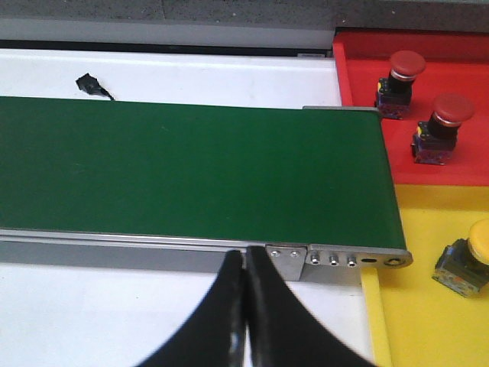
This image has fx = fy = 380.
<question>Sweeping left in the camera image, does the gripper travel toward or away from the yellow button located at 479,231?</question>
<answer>away from</answer>
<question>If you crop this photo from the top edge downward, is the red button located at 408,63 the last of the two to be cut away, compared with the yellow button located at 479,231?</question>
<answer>no</answer>
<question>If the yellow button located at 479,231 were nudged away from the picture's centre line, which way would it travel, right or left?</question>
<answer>right</answer>
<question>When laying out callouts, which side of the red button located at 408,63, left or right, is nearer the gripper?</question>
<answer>left</answer>
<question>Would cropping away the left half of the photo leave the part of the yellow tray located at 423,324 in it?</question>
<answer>yes</answer>
